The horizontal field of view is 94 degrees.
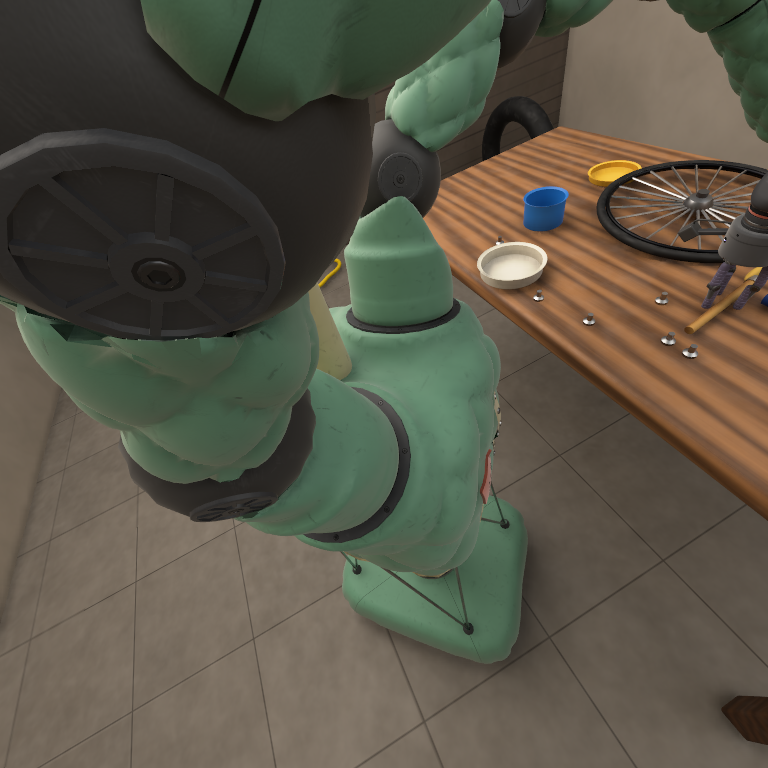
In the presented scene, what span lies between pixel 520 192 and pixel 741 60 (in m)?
0.73

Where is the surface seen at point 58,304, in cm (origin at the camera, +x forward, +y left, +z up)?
(6.4, 5.8, 1.4)

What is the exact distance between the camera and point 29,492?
183.6cm

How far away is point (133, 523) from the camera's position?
1601mm

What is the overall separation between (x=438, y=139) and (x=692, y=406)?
55.4cm

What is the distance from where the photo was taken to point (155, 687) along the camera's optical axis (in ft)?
3.86

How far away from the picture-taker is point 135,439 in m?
0.14

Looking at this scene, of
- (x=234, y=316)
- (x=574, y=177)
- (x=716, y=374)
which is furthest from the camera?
(x=574, y=177)

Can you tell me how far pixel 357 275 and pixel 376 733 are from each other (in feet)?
4.01

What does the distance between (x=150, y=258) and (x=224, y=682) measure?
1.53 meters

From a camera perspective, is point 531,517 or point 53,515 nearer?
point 531,517

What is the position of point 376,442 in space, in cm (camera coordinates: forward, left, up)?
(31.8, 0.7, -5.2)

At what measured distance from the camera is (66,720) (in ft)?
3.85

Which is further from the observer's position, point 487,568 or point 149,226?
point 487,568

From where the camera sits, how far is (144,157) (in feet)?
0.16

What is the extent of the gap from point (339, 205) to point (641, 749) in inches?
53.71

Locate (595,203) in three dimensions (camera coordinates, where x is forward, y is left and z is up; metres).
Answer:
(0.985, -0.581, 0.496)

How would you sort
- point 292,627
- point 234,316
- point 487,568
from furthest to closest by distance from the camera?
point 292,627, point 487,568, point 234,316

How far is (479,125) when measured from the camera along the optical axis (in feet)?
8.65

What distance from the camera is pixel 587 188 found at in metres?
1.04

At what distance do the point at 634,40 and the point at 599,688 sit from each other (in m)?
3.29

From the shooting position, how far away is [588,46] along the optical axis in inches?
95.61

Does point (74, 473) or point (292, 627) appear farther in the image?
point (74, 473)
